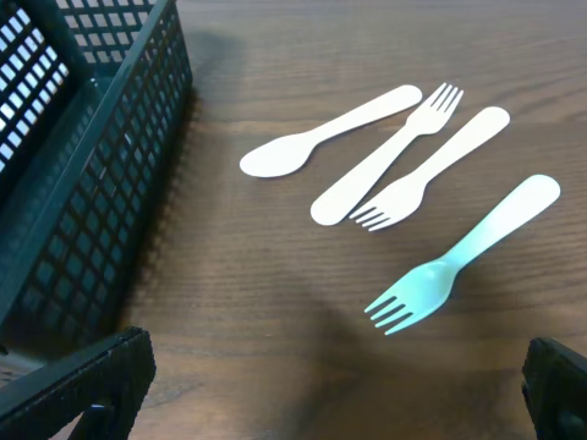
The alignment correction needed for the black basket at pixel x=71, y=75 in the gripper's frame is 22.8 cm to the left and 4.3 cm up.
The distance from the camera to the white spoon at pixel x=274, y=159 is 29.1 cm.
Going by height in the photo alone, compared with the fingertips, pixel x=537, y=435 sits lower.
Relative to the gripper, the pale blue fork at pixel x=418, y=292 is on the right.
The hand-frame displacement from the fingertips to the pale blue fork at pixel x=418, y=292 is 4.7 cm to the right, 6.0 cm down and 11.5 cm forward.
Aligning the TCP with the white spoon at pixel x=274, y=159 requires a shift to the left.
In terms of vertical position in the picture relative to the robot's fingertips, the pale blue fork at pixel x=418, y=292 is further up.
